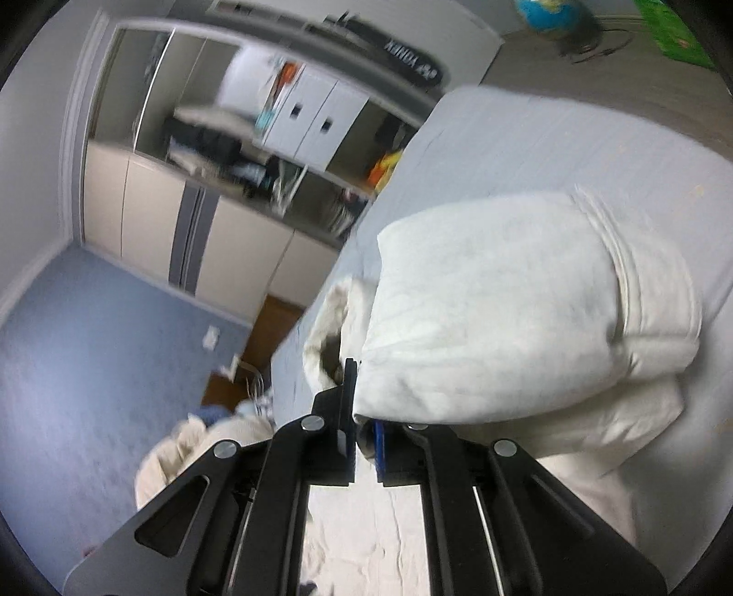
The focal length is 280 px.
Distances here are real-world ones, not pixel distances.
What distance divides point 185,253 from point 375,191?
1.356 m

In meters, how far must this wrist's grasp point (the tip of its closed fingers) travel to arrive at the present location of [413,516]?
0.254

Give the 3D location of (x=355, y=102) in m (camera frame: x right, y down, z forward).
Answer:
(-0.055, -1.004, 1.201)

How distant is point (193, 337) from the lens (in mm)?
1736

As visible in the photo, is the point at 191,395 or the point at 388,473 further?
the point at 191,395

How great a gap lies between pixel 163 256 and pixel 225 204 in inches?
27.73

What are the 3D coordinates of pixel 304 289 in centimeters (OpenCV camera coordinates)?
(-41.6, -5.4, 187.7)

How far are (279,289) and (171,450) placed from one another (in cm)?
127.1

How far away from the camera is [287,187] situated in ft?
5.137

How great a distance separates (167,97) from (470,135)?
6.362ft

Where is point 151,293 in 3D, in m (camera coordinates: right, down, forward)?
(-1.634, -0.033, 1.702)

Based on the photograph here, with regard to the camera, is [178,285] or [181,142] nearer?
[181,142]

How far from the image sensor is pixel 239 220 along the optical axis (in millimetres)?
1534

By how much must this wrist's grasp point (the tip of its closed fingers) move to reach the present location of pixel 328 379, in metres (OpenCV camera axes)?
(-0.071, 0.117, 0.379)

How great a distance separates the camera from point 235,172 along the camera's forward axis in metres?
1.451

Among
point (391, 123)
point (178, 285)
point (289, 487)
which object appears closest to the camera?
point (289, 487)

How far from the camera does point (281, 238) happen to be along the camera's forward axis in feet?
5.333

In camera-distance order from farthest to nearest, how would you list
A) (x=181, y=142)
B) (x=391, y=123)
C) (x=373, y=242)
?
1. (x=391, y=123)
2. (x=181, y=142)
3. (x=373, y=242)

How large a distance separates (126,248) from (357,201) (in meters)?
1.819

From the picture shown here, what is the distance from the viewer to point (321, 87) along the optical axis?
113.7 centimetres

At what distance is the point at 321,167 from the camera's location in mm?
1442

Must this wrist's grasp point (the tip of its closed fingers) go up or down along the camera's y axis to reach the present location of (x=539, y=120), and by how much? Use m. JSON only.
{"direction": "up", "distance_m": 0.322}

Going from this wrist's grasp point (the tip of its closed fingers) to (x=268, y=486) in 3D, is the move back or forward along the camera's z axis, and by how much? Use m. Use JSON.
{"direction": "back", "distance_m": 0.077}

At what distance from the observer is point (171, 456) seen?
0.789 metres

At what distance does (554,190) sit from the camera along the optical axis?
0.278 m

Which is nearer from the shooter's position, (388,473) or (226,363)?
(388,473)

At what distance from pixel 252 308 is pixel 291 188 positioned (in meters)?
0.940
